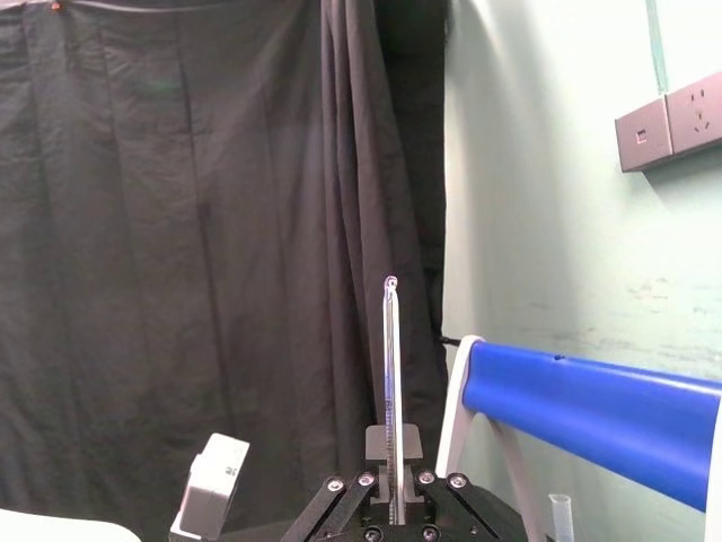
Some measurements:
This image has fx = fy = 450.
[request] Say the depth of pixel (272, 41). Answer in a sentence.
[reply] The camera is separated from pixel (272, 41) by 1156 mm.
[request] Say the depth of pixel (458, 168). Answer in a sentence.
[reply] The camera is separated from pixel (458, 168) by 1255 mm.
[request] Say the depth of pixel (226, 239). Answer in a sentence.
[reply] The camera is separated from pixel (226, 239) by 1135 mm.
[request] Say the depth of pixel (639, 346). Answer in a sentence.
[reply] The camera is separated from pixel (639, 346) by 731 mm.
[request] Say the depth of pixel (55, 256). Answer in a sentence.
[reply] The camera is separated from pixel (55, 256) by 1106 mm.
